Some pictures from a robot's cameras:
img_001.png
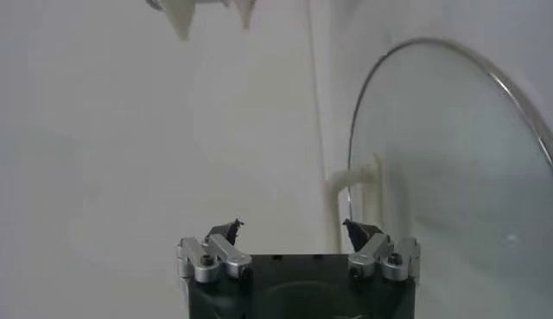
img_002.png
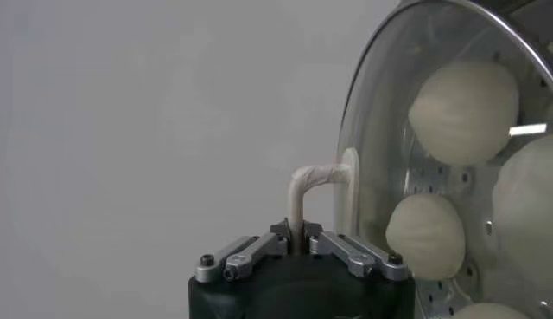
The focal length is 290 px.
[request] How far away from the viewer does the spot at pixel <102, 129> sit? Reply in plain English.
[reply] Depth: 501 mm.
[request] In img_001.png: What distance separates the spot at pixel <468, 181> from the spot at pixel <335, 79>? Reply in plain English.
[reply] 294 mm or so.
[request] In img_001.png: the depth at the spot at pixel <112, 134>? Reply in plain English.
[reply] Roughly 541 mm from the viewpoint.
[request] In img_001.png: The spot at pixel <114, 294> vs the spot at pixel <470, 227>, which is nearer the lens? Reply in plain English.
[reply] The nearer one is the spot at pixel <470, 227>.
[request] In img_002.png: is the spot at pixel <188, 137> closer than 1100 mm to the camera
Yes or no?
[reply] yes
